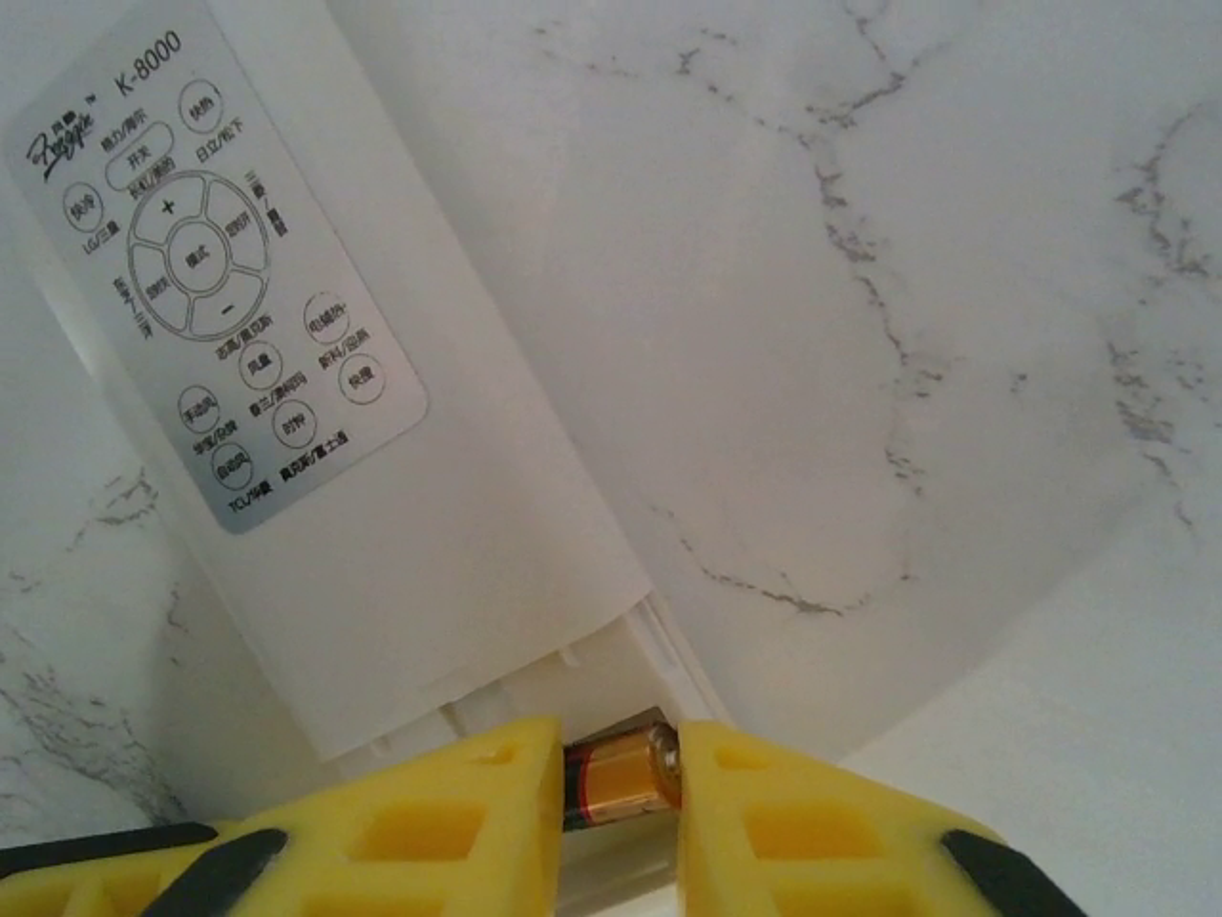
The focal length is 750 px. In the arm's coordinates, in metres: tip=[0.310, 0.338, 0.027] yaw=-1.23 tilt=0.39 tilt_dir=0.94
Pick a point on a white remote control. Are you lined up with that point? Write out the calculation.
White remote control: at (384, 480)
Spot straight below the gripper: (615, 755)
Gap right in the picture ≈ -0.028 m
Gap up in the picture ≈ 0.034 m
Picture right, in the arm's axes = (cos(yaw), sin(yaw)) = (cos(-1.23), sin(-1.23)) = (0.334, -0.942)
Picture up, in the arm's axes = (-sin(yaw), cos(yaw)) = (0.942, 0.334)
Move = gap right · picture right + gap up · picture up = -0.028 · (0.334, -0.942) + 0.034 · (0.942, 0.334) = (0.023, 0.038) m
New position = tip + move = (0.310, 0.338) + (0.023, 0.038) = (0.333, 0.376) m
Length of the move = √(0.023² + 0.038²) = 0.044 m
Lined up (within 0.02 m)? 0.044 ≥ 0.02, so no
